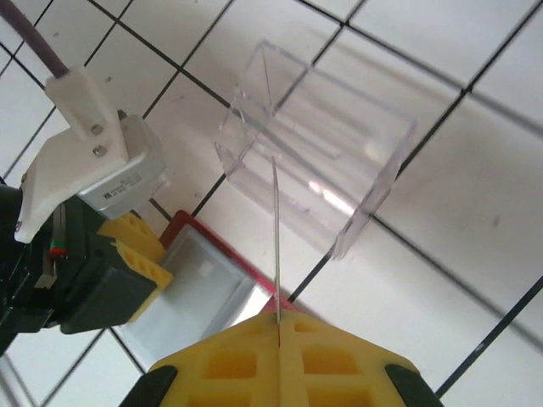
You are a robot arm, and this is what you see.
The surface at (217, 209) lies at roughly 25.7 cm from the camera.
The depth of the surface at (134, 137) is 16.0 cm.
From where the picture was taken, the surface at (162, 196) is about 27.5 cm away.
